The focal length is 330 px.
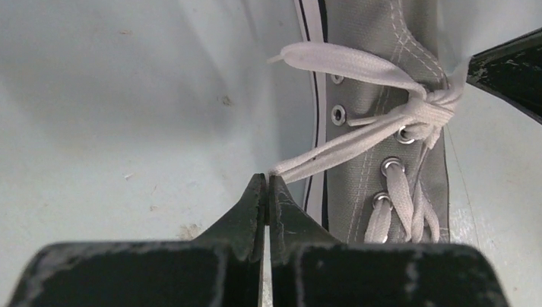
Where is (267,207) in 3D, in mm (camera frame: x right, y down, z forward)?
(-1, 18, 110)

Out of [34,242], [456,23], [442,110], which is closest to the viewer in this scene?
[442,110]

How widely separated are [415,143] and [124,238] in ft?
0.47

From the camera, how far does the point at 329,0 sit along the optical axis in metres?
0.13

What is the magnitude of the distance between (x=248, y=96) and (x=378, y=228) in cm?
8.8

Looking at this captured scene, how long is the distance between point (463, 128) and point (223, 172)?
0.16 metres

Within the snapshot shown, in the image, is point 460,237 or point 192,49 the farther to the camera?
point 460,237

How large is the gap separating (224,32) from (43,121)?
88mm

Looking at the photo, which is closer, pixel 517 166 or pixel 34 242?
pixel 34 242

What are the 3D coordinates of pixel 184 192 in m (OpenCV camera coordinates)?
(-0.044, 0.020, 0.166)

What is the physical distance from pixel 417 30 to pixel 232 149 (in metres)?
0.10

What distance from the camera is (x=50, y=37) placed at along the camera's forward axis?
13.2cm

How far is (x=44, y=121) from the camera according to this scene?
13.9cm

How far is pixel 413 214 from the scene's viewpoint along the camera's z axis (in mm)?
155

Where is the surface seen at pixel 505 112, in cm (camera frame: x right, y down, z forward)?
(16.6, -2.9, 22.7)

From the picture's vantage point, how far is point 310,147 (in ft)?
0.60

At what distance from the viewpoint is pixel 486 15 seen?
201 millimetres

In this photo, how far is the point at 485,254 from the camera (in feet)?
0.84

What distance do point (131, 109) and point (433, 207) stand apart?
0.521 ft

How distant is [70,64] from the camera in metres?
0.14

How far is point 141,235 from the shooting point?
0.552ft

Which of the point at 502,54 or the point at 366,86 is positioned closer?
the point at 366,86

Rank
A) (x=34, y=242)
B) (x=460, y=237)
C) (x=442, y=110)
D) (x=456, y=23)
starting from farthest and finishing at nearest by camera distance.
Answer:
(x=460, y=237)
(x=456, y=23)
(x=34, y=242)
(x=442, y=110)
